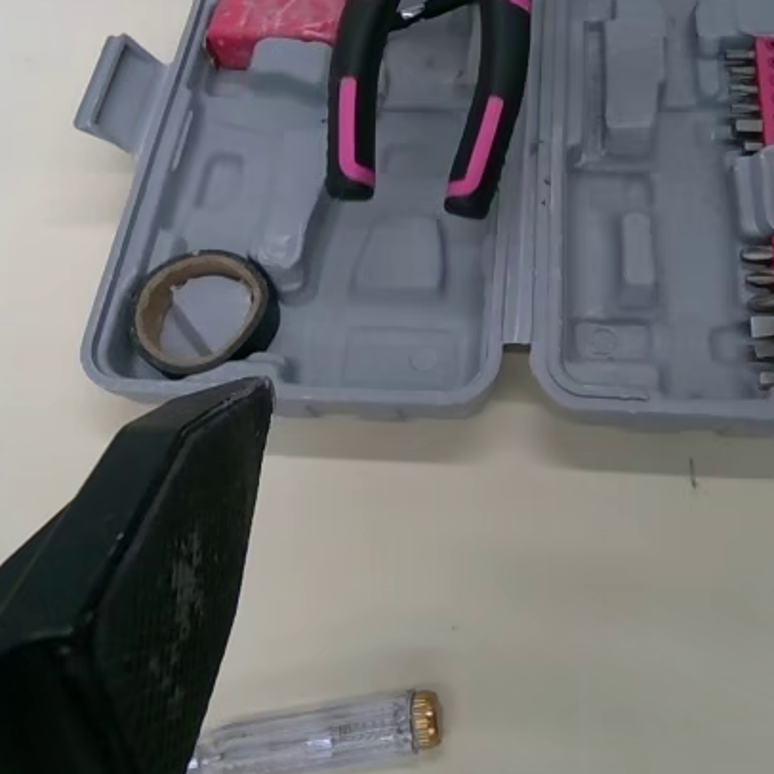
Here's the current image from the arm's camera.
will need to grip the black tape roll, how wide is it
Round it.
Something like 4 centimeters.

